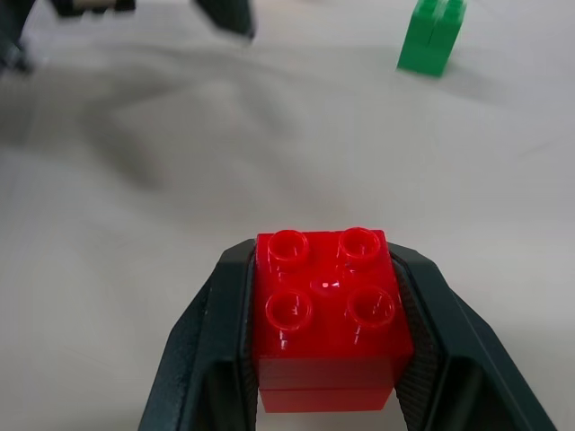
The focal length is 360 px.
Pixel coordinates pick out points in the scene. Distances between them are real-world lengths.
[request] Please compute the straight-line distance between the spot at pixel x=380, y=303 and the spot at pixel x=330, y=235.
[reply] 20 mm
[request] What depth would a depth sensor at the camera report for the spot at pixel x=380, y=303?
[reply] 68 mm
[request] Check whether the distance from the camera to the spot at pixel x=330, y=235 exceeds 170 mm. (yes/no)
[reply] No
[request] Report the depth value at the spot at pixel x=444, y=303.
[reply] 65 mm
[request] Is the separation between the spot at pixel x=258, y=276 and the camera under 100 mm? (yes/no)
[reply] Yes
